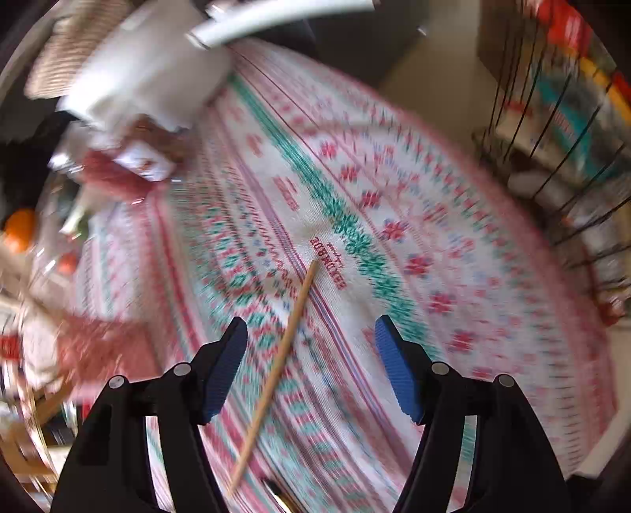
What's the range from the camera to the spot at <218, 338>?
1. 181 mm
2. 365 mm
1
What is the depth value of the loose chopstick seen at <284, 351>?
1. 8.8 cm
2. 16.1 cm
2
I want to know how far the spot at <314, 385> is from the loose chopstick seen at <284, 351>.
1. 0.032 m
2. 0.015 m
1
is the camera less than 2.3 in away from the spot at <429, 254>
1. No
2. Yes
1
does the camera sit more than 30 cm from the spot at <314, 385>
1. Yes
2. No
2
